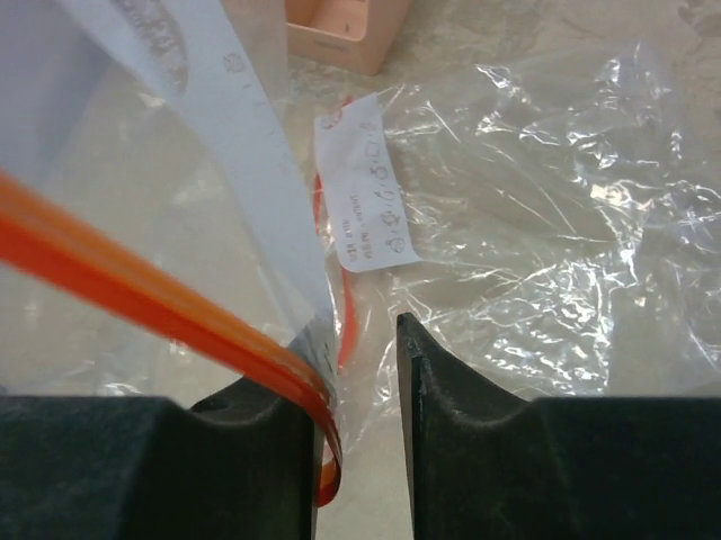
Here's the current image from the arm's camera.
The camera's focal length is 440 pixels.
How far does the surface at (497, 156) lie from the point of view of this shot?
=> 31.5 centimetres
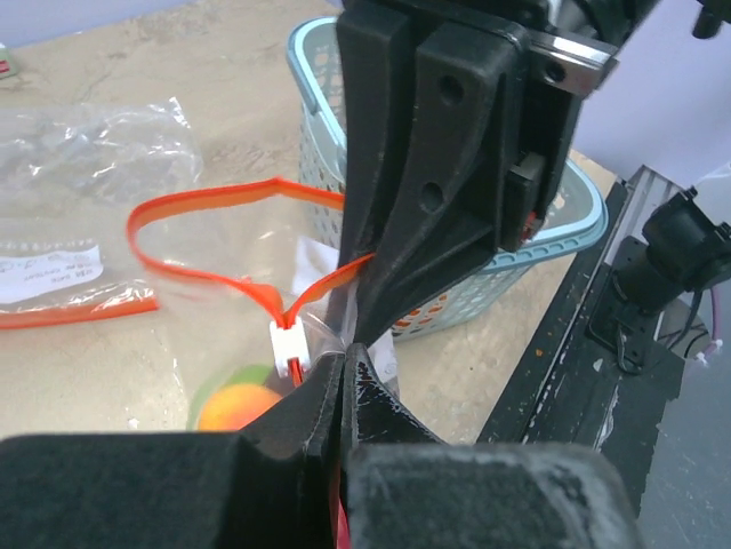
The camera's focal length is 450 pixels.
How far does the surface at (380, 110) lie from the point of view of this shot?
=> 13.0 centimetres
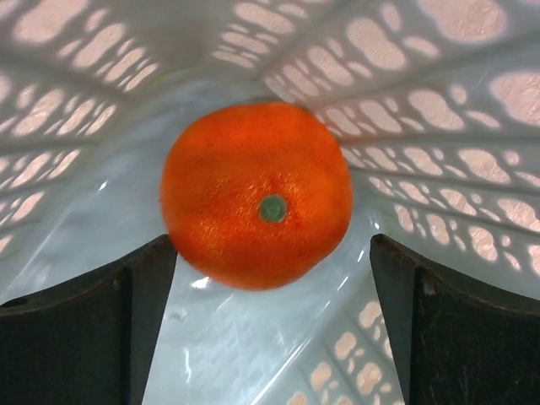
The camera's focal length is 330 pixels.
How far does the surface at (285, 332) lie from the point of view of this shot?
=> 19.0 centimetres
